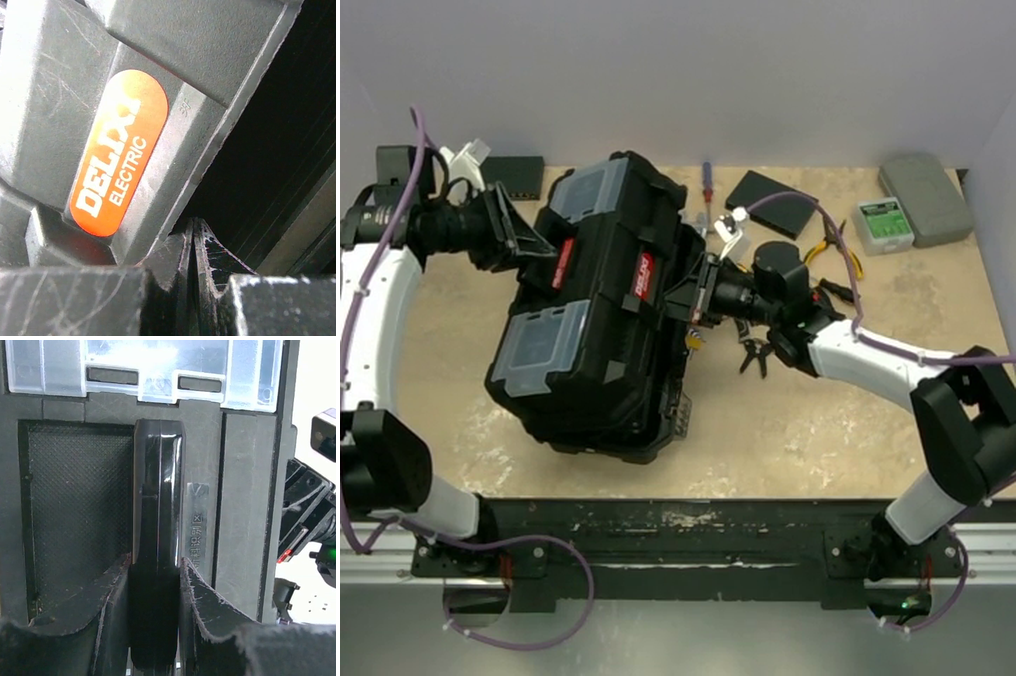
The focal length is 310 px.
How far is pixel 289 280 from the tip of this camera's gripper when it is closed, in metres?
0.117

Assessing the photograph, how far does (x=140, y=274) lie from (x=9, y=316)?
0.53 inches

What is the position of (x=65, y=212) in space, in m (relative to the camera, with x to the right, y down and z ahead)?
(-0.045, 0.020, 0.140)

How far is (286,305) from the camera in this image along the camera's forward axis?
30 mm

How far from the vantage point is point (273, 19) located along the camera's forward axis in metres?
0.089

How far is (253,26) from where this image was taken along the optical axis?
89 mm

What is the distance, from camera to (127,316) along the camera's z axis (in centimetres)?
3.1

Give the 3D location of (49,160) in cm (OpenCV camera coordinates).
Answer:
(-4.8, -0.3, 13.0)

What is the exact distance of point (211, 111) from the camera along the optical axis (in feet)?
0.334

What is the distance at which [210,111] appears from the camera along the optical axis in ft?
0.333

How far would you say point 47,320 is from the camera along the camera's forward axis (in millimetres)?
31

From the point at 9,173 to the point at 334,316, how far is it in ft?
0.446

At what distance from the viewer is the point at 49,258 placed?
125 mm

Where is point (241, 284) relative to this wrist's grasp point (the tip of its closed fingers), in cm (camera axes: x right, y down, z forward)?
(-0.5, -1.6, -11.6)

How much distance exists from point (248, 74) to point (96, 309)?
0.276 feet

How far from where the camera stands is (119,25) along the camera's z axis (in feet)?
0.301

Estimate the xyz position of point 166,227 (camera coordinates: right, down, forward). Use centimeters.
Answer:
(0.0, 2.4, 12.1)
